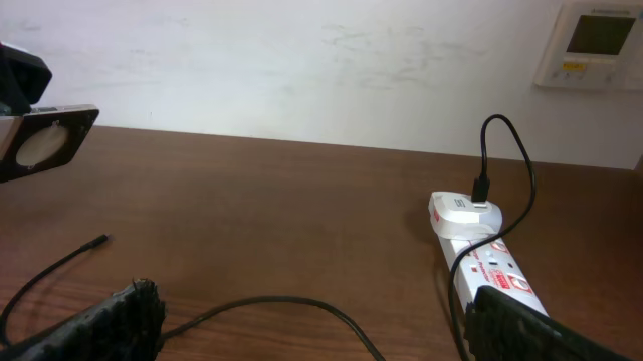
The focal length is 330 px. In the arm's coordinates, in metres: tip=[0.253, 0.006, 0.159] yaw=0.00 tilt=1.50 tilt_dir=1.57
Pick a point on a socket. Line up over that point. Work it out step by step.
Socket: pixel (492, 266)
Going straight down, the gripper lands: below the picture
Gap right in the picture ≈ 0.177 m
Gap up in the picture ≈ 0.174 m
Picture right, in the arm's axes = (cos(yaw), sin(yaw)) = (cos(0.00), sin(0.00)) = (1.000, 0.000)
Picture up, in the arm's axes = (-sin(yaw), cos(yaw)) = (0.000, 1.000)
Move = gap right × picture right + gap up × picture up = 0.177 × (1.000, 0.000) + 0.174 × (0.000, 1.000) = (0.177, 0.174) m
Target = tip + move = (0.253, 0.006) + (0.177, 0.174) = (0.430, 0.180) m
Distance to move = √(0.177² + 0.174²) = 0.248 m
Lined up before the move (within 0.02 m)? 0.248 ≥ 0.02, so no
